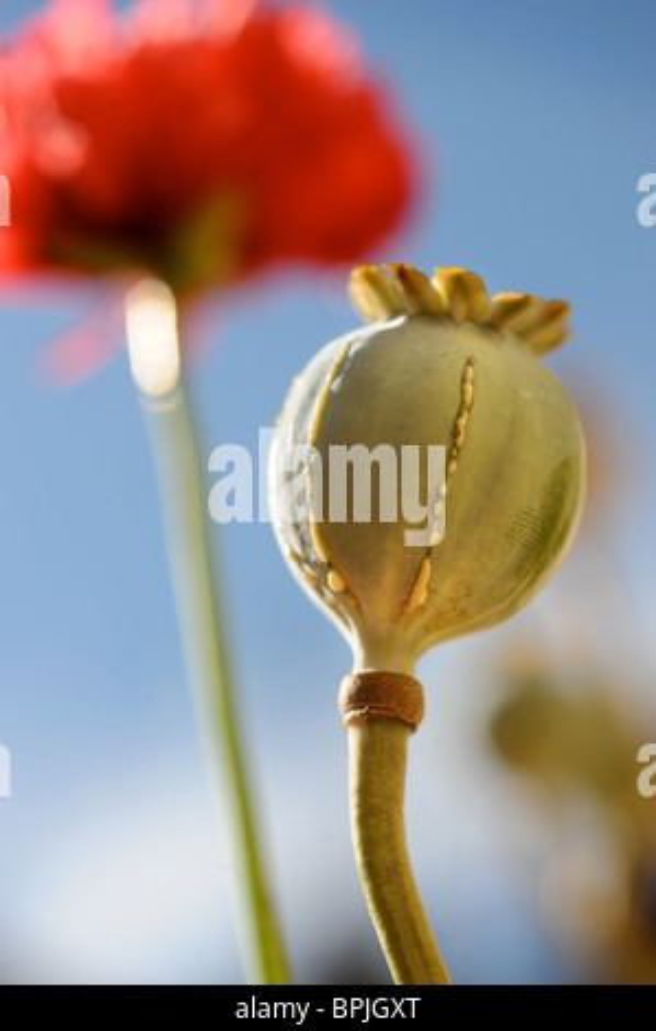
The width of the poppy seed pod at [415, 503] is 39 mm.
